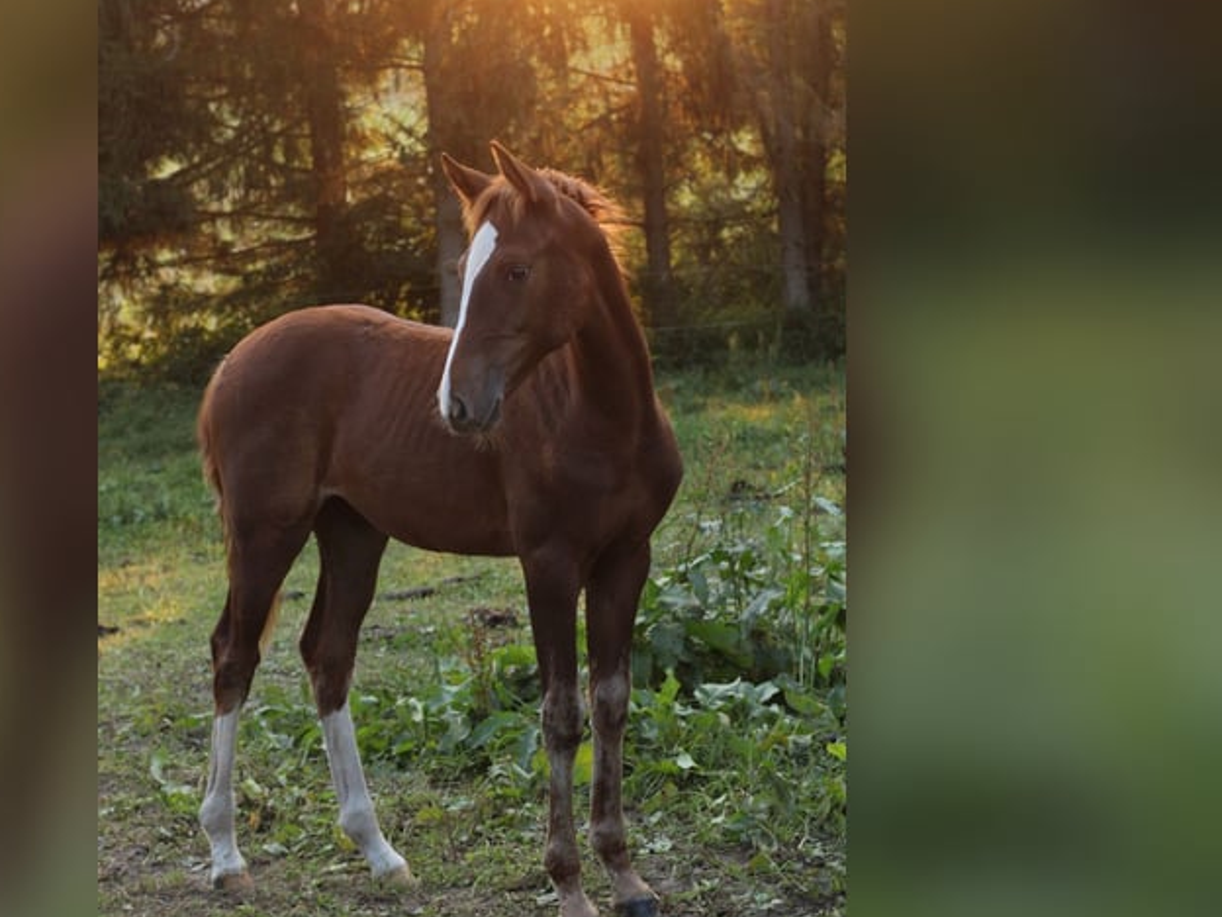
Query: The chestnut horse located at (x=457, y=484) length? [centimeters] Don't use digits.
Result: one hundred fifty centimetres
